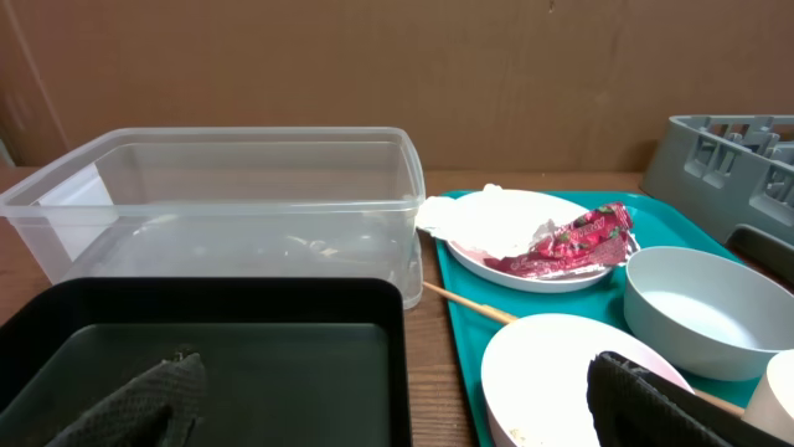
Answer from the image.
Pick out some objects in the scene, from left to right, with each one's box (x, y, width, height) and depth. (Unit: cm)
clear plastic container: [0, 128, 426, 180]; 46.3 cm
black plastic tray: [0, 278, 411, 169]; 29.7 cm
crumpled white napkin: [416, 184, 140, 74]; 46.3 cm
wooden stick: [423, 282, 321, 135]; 32.4 cm
teal tray: [437, 192, 321, 255]; 48.9 cm
white plate: [448, 190, 164, 103]; 48.6 cm
white bowl: [481, 314, 211, 133]; 27.1 cm
red candy wrapper: [484, 202, 149, 76]; 36.7 cm
white bowl: [624, 247, 170, 134]; 34.1 cm
gray plastic basket: [641, 115, 153, 167]; 44.8 cm

